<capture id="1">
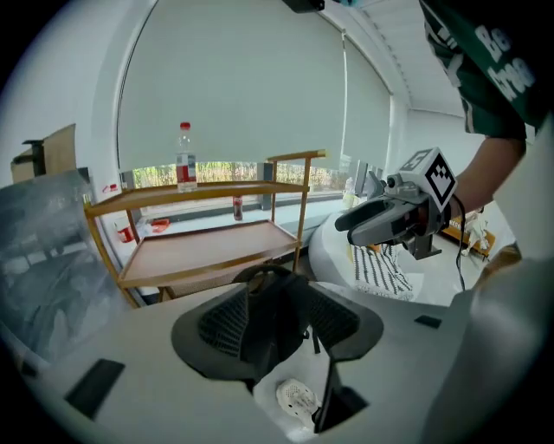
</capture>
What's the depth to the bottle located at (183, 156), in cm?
33.7 cm

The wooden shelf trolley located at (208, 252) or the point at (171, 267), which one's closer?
the point at (171, 267)

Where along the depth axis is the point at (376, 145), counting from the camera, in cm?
176.8 cm

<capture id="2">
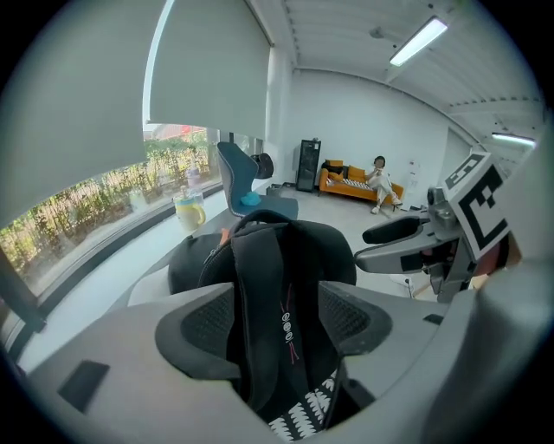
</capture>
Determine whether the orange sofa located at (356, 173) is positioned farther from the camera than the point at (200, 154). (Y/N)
Y

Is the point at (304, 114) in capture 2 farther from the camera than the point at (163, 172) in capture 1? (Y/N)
Y

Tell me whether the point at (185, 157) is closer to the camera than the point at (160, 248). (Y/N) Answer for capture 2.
N

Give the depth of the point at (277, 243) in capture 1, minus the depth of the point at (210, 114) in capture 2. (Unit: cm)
-27.0 cm

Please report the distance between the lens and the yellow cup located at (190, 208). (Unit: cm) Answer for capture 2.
62.4 cm

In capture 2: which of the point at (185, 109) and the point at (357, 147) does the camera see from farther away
the point at (357, 147)

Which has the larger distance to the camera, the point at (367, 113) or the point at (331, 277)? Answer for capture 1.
the point at (367, 113)

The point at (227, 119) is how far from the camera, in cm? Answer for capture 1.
65.3 cm

